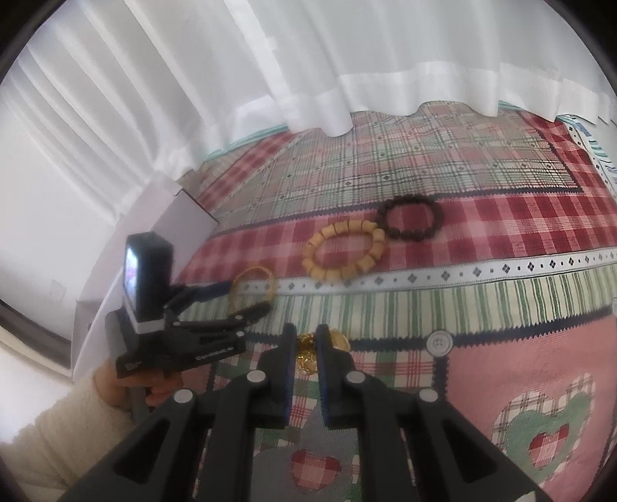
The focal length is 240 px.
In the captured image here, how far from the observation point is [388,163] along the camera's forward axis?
30.1cm

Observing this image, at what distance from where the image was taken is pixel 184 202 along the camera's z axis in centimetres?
34.2

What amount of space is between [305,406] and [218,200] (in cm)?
41.0

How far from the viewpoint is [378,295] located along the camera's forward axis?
0.720ft

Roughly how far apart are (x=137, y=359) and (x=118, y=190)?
98.8 cm

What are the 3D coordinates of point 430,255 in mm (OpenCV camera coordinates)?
(126, -10, 213)

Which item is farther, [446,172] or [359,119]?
[359,119]

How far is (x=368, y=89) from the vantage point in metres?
0.34

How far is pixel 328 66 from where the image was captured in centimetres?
28.1

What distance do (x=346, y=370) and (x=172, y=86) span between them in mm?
674

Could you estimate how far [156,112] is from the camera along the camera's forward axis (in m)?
0.44

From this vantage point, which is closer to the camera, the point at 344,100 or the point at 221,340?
the point at 221,340

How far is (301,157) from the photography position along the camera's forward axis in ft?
1.31

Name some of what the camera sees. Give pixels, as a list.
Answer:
- gold chain (307, 353)

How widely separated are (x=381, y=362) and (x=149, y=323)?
0.19m

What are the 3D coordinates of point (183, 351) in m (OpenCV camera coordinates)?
(-0.098, 0.069, 0.166)

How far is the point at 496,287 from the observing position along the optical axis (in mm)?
166

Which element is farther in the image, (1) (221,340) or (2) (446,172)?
(2) (446,172)
